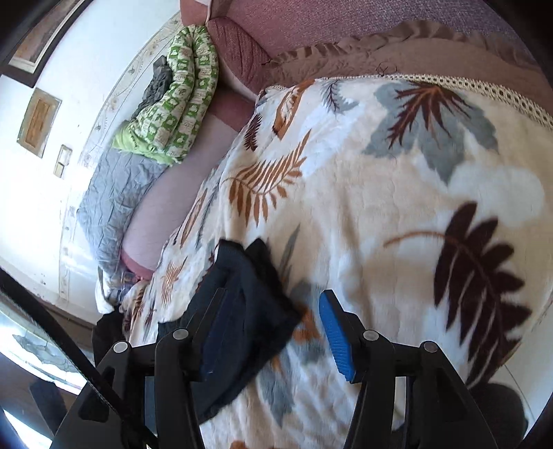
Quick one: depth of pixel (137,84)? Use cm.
58.3 centimetres
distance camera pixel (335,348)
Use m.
0.084 metres
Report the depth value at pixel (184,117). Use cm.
48.8 centimetres
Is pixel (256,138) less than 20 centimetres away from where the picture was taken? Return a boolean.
false
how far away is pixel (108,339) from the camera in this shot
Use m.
0.648 metres
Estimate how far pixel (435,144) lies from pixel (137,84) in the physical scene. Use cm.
102.7 centimetres
